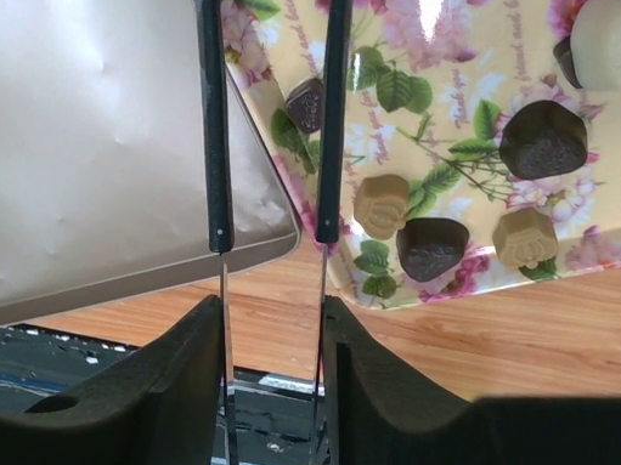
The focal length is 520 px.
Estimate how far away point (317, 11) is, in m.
0.191
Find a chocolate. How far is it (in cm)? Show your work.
Location: (543, 151)
Edge pixels: (541, 101), (545, 176)
Apparent span = sqrt((545 - 541)^2 + (176 - 101)^2) = 75 px
Real span ≈ 2.9 cm
Depth = focal length * real span / apparent span = 520 * 2.9 / 75 = 20.1 cm
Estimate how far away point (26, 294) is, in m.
0.314
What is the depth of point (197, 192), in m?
0.250
